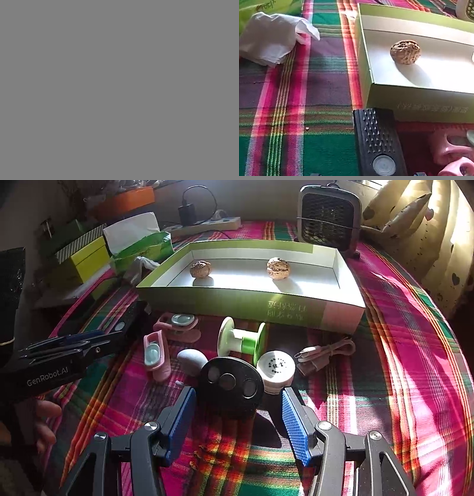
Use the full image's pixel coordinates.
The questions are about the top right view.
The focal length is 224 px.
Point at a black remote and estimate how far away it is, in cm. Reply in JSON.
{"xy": [380, 159], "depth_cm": 12.2}
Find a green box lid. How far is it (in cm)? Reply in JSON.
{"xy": [458, 103], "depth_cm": 15.5}
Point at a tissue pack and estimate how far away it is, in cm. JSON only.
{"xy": [244, 2], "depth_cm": 20.4}
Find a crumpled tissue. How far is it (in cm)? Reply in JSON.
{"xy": [273, 38], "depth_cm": 18.7}
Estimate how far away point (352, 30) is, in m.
0.250
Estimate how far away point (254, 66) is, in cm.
18.8
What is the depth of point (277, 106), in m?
0.162
